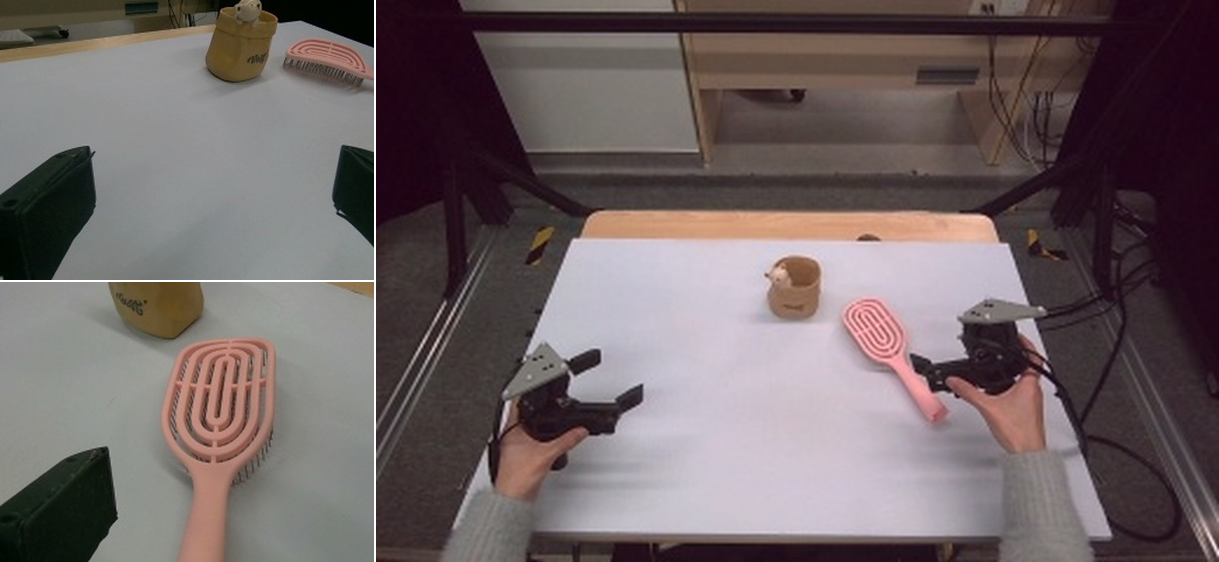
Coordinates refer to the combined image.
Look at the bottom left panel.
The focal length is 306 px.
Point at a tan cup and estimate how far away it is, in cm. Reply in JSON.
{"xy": [156, 300], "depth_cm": 24.7}
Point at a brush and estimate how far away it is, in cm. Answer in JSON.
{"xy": [221, 409], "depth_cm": 19.6}
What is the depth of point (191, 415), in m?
0.204
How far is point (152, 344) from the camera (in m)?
0.278
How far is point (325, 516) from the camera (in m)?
0.187
